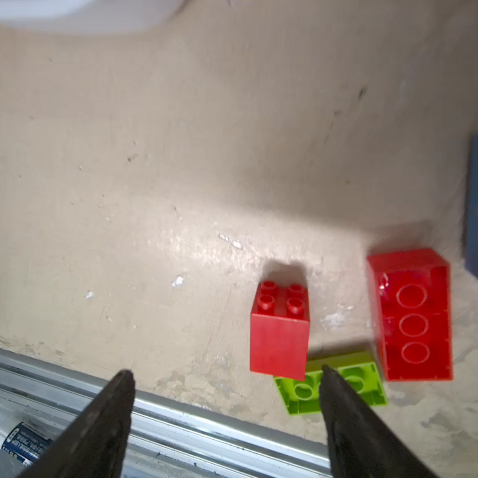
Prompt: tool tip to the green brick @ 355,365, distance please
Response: 4.1 inches

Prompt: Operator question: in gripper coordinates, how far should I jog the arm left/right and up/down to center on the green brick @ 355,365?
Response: 3.1 inches right and 2.0 inches down

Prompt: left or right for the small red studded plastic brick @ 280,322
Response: right

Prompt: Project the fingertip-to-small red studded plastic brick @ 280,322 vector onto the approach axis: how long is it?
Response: 1.8 inches

